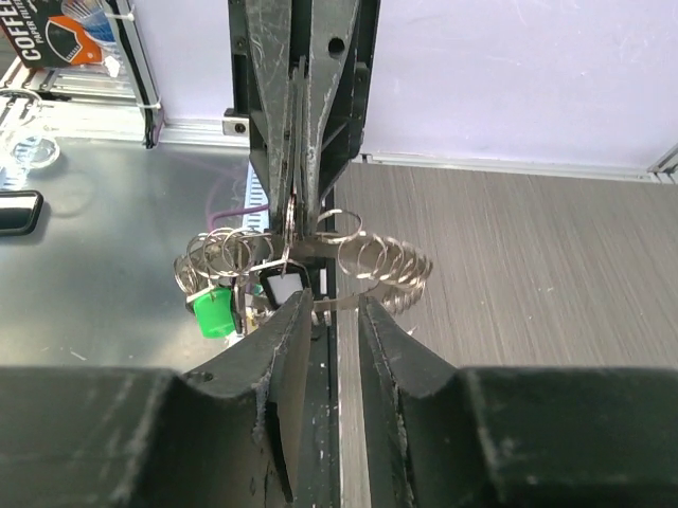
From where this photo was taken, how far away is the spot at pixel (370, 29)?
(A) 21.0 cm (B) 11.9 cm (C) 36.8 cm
A
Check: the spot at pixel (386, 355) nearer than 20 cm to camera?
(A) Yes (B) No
A
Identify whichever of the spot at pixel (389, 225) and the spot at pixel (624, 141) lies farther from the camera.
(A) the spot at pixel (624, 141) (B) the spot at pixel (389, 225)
A
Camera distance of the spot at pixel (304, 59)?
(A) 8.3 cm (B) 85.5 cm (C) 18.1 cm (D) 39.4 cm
C
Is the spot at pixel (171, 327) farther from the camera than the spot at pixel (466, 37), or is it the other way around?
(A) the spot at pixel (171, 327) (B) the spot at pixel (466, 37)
B
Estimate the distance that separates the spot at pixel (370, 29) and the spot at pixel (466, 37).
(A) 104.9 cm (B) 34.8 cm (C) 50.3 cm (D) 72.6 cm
C
